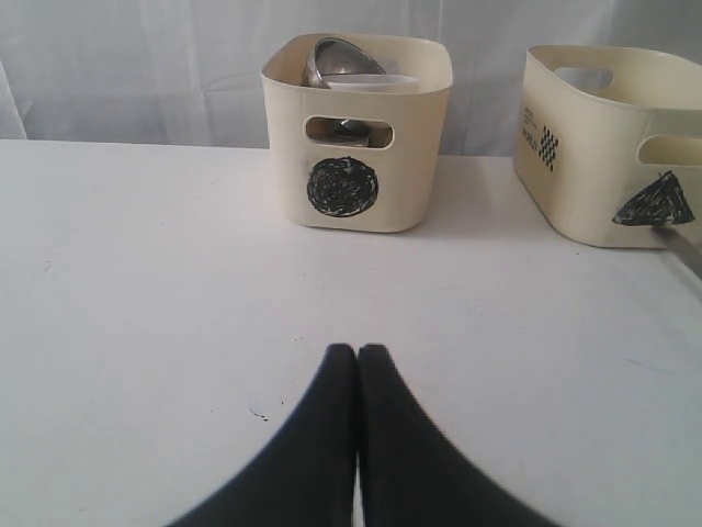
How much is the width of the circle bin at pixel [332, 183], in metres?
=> 0.181 m
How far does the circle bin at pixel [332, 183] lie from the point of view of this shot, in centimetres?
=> 56.2 cm
